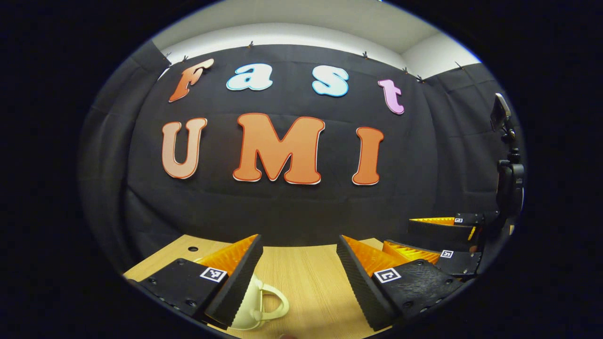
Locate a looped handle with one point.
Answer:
[264,301]

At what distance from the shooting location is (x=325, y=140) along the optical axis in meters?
0.613

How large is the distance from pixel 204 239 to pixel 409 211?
1.103 meters

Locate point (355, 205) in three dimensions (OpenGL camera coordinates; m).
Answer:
(0.258, -0.172, -0.664)

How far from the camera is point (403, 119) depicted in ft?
2.159

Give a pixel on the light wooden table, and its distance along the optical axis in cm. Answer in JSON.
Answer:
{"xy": [306, 283], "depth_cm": 40.4}

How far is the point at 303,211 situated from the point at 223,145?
0.468 meters

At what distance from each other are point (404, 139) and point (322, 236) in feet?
2.362

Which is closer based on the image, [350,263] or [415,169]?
[350,263]

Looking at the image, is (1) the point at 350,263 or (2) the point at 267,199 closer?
(1) the point at 350,263

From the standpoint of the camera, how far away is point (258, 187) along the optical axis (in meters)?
0.600

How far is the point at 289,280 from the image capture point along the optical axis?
0.417 m

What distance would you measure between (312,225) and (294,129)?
484 millimetres

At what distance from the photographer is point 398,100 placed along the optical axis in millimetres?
647

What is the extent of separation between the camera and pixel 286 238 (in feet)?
2.112

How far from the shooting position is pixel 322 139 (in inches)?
24.07

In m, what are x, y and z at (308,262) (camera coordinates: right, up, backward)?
(0.034, -0.446, -0.558)

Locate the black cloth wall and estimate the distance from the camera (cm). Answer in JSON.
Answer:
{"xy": [283, 212], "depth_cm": 62.5}

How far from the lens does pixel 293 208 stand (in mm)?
629

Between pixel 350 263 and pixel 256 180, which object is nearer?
pixel 350 263
